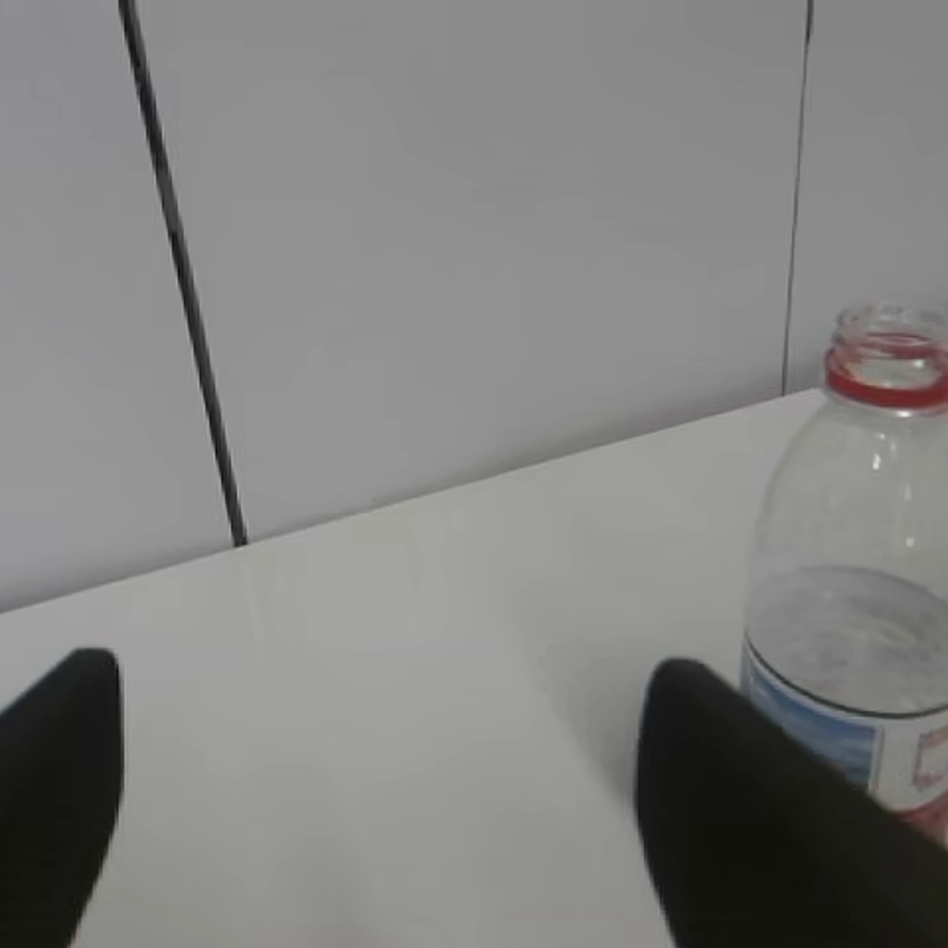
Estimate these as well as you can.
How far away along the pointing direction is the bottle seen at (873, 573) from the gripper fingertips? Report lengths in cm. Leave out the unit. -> 13.5
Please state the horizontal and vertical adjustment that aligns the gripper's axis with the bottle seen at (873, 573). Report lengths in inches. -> 5.2 to the right and 2.1 down
